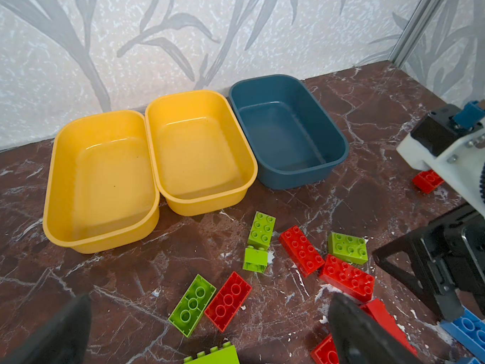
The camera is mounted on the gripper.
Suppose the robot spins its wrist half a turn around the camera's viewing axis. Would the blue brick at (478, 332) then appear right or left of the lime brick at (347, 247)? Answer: left
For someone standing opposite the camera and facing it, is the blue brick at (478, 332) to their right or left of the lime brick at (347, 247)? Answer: left
